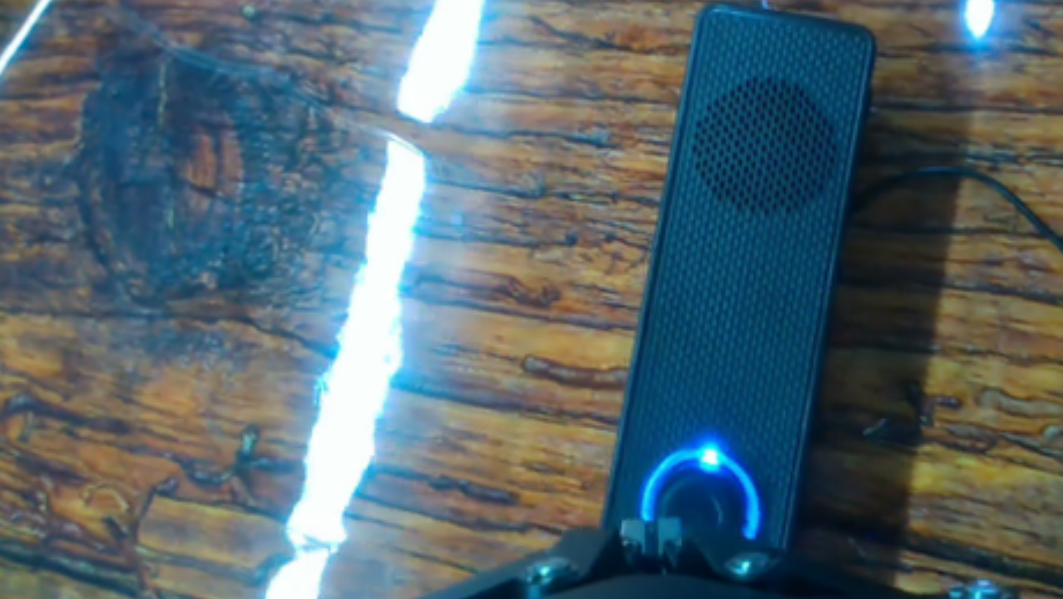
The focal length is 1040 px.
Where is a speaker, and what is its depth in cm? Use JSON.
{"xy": [772, 102], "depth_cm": 32.9}
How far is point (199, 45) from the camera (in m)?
0.440
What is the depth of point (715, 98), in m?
0.329
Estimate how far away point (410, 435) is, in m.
0.401
